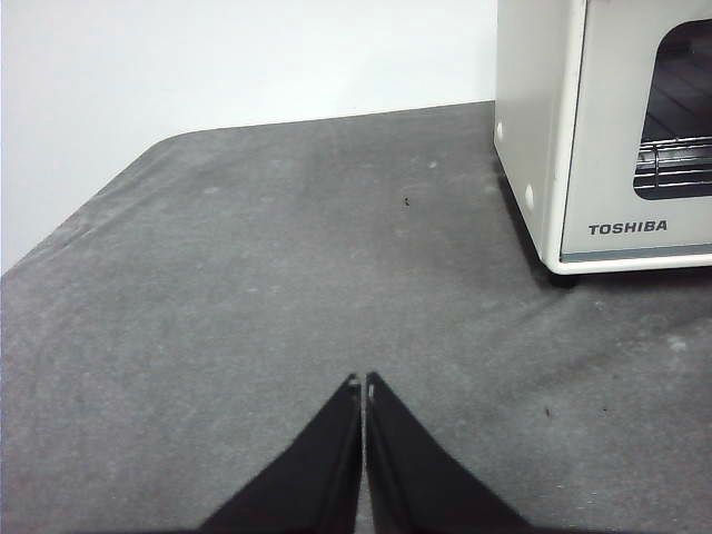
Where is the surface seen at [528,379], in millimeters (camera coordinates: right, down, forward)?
(87, 60, 269)

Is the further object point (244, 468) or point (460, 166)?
point (460, 166)

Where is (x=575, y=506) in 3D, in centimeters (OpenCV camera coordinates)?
(8.7, 9.9, 21.0)

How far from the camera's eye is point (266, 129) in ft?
2.267

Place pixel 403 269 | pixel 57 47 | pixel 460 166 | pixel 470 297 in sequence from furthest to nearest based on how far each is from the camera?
pixel 57 47 > pixel 460 166 > pixel 403 269 > pixel 470 297

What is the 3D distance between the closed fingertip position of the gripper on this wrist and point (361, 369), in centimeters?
16.9

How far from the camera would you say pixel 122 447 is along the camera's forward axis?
26.5cm

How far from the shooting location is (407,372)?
0.931 ft

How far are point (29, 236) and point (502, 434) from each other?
2.743 ft

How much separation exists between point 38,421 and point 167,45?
51.9 cm

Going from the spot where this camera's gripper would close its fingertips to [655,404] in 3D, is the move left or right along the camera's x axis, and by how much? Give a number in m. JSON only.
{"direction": "right", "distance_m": 0.140}

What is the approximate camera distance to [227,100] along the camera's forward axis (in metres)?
0.680

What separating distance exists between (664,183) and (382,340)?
17.7 cm

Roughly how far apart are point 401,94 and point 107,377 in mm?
506

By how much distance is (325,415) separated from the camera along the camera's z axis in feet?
0.325

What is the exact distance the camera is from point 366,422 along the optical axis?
111mm

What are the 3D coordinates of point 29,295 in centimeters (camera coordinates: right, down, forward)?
(-26.8, 2.2, 40.6)

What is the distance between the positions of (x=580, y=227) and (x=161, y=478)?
10.06 inches

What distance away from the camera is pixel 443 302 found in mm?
333

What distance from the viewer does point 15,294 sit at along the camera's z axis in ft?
1.346

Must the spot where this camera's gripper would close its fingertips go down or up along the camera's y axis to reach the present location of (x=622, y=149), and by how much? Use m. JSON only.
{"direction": "up", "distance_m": 0.089}

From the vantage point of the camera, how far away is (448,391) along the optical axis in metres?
0.269

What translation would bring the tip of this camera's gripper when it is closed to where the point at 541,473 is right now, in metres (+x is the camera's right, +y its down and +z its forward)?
(0.077, 0.061, 0.101)

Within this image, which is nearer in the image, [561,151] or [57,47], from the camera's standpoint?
[561,151]

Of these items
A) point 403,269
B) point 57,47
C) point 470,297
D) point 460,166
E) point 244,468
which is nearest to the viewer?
point 244,468

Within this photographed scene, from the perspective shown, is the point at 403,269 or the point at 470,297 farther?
the point at 403,269

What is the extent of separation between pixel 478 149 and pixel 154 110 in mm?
446
